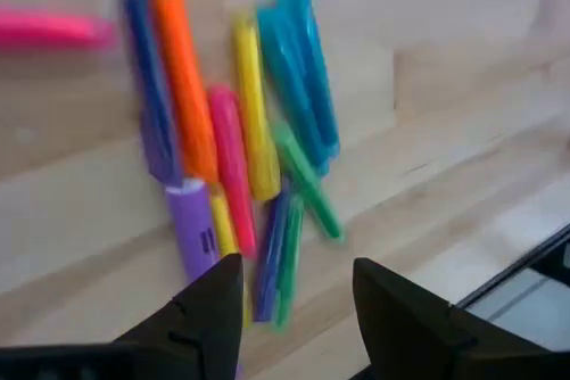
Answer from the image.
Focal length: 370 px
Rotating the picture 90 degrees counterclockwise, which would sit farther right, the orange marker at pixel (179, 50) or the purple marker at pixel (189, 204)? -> The purple marker
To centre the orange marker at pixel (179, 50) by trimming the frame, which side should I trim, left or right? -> Right
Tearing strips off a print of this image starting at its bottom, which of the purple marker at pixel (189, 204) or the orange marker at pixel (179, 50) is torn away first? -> The purple marker
